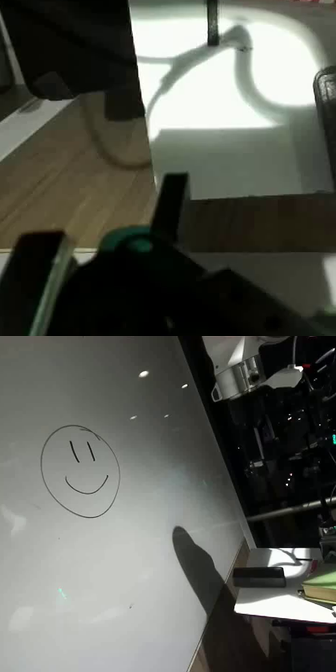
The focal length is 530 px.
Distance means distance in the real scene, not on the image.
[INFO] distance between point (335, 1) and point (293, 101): 9 centimeters.
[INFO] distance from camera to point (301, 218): 73 centimeters.
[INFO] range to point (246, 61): 44 centimeters.
